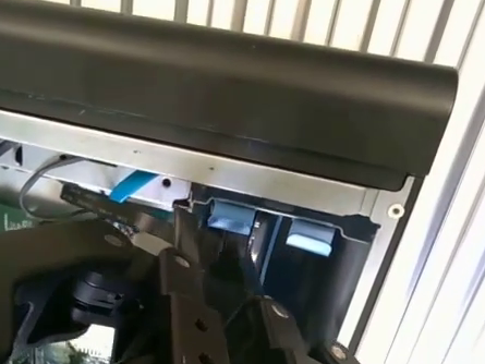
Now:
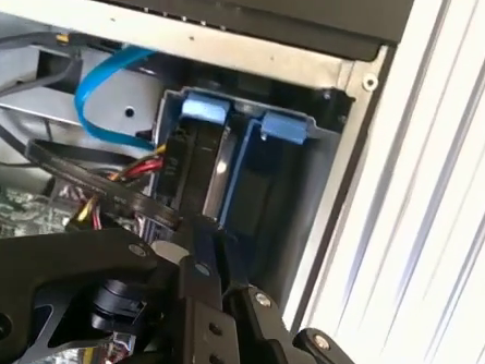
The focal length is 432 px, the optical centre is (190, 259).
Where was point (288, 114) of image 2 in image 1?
[314, 223]
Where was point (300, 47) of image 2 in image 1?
[321, 176]
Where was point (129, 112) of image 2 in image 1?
[165, 182]
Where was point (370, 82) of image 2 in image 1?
[395, 210]
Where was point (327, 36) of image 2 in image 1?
[349, 167]
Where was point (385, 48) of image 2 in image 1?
[412, 178]
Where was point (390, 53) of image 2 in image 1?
[417, 184]
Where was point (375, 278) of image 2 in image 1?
[430, 307]
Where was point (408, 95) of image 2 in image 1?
[472, 119]
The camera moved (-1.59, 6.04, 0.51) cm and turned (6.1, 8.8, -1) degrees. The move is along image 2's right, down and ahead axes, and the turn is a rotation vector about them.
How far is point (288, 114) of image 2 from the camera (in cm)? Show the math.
Match in image 1: (314, 223)
Lens distortion: small
Without the rotation = (314, 223) rotated by (-6.1, -8.8, 1) degrees = (245, 271)
Disparity in y = 271 - 114 = 157 px
Pixels from centre = 271 - 259 = 12 px
Depth = (focal length · move down - pixels from centre · move ahead) / disparity = (432 · 6.04 - 12 · 0.51) / 157 = (2609.28 - 6.12) / 157 = 2603.16 / 157 = 16.6 cm
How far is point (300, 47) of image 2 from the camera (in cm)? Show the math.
Match in image 1: (321, 176)
Lens distortion: small
Without the rotation = (321, 176) rotated by (-6.1, -8.8, 1) degrees = (251, 227)
Disparity in y = 227 - 47 = 180 px
Pixels from centre = 227 - 259 = -32 px
Depth = (focal length · move down - pixels from centre · move ahead) / disparity = (432 · 6.04 - (-32) · 0.51) / 180 = (2609.28 - (-16.32)) / 180 = 2625.6 / 180 = 14.6 cm
